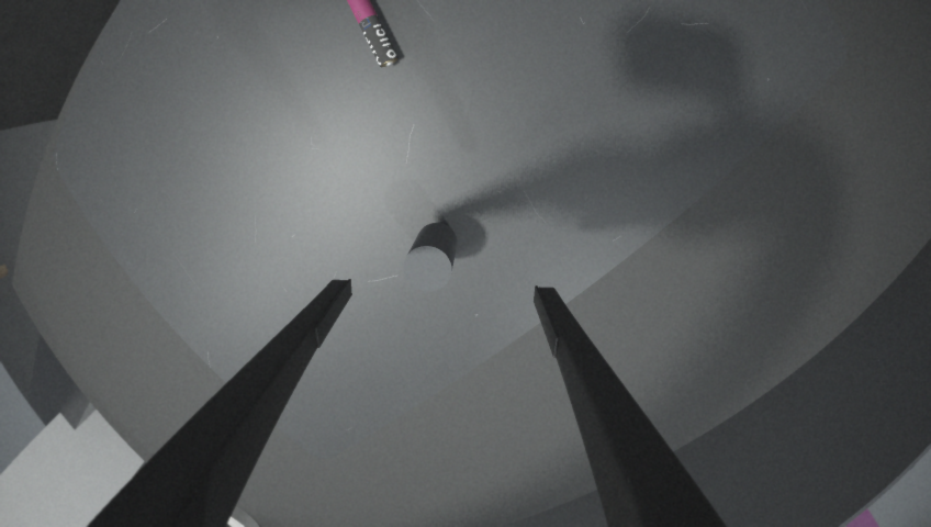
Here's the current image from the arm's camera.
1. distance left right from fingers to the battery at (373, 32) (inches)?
1.5 left
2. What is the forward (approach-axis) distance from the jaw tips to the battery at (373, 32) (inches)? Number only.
2.5
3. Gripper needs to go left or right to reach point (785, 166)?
right
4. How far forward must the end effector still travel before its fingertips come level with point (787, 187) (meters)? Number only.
0.066
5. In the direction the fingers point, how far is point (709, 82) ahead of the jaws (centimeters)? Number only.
6.7
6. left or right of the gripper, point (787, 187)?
right
